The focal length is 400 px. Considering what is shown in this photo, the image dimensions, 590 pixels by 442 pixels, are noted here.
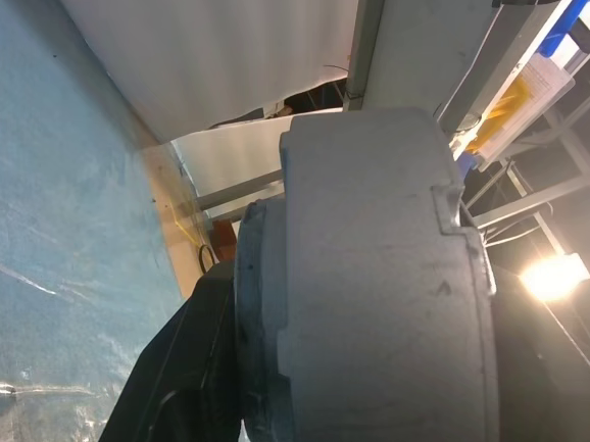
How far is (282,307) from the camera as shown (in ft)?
0.220

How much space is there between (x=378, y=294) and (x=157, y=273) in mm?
485

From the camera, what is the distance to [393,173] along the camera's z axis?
0.224ft

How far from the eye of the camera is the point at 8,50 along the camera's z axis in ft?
1.094

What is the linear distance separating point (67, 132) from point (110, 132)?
0.186 m

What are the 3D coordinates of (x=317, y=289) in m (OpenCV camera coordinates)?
(0.004, 0.010, 0.061)

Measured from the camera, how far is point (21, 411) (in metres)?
0.178

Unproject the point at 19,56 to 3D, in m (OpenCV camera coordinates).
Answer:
(-0.240, -0.144, 0.352)

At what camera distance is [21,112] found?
0.308 metres

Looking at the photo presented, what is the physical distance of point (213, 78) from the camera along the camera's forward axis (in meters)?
0.799

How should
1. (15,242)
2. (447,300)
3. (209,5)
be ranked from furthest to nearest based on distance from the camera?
(209,5) → (15,242) → (447,300)

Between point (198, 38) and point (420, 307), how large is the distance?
29.16 inches

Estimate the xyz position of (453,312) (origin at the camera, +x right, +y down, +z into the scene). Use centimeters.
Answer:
(2.4, 1.4, 6.0)

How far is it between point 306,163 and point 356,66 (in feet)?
2.229

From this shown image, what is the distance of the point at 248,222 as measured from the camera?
3.05 inches

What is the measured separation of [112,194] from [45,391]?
290 mm

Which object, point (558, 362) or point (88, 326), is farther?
point (88, 326)

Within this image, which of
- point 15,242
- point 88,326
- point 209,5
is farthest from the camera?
point 209,5

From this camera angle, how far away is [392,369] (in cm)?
5.8

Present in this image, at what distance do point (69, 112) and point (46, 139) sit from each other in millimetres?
107

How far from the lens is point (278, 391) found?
0.221 ft

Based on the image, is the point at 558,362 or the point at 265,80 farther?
the point at 265,80

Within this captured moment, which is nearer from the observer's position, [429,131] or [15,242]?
[429,131]
